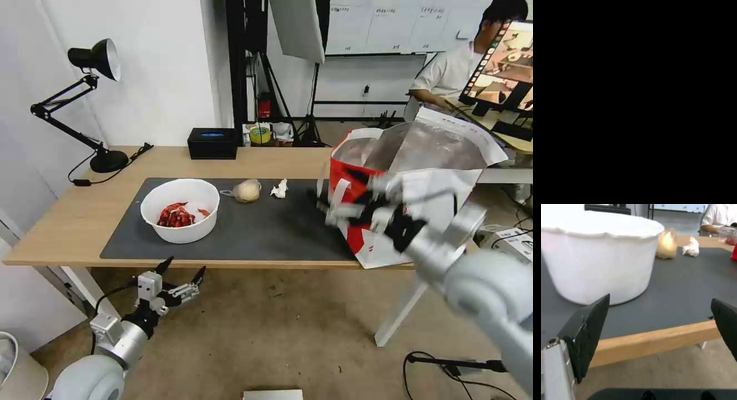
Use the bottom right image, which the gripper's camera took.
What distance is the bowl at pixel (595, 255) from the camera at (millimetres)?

170 millimetres

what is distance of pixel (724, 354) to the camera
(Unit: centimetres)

117 centimetres

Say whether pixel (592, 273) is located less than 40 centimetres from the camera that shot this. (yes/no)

Yes

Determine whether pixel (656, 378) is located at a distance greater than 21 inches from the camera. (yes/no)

Yes

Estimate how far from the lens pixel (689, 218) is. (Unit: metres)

3.08 metres

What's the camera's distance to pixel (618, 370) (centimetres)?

104 centimetres

